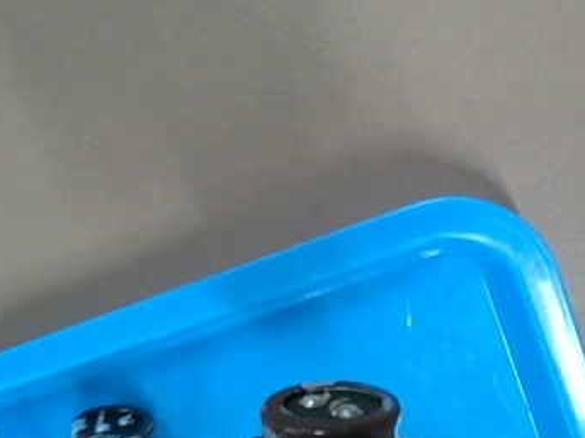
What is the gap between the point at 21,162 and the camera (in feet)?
0.88

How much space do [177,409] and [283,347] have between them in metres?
0.05

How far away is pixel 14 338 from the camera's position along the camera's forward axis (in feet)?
0.92

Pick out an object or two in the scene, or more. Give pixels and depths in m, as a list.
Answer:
- dark brown electrolytic capacitor [332, 432]: 0.127 m

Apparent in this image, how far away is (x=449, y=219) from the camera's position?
0.684ft

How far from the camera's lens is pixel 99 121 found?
260 mm

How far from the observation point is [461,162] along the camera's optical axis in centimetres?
23.6

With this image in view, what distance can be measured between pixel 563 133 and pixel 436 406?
11.4 centimetres

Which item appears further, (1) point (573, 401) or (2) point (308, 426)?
(1) point (573, 401)

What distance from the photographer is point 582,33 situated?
0.22m

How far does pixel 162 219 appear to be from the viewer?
0.26 meters

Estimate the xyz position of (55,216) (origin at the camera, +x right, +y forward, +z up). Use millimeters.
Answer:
(-91, 269, 1)

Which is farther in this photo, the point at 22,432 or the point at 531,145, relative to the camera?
the point at 22,432

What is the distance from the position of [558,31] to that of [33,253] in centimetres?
21.6

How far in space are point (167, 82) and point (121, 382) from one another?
12.0 cm

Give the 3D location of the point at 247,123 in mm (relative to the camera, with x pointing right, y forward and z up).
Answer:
(-16, 249, 35)

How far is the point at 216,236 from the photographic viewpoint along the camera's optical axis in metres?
0.26
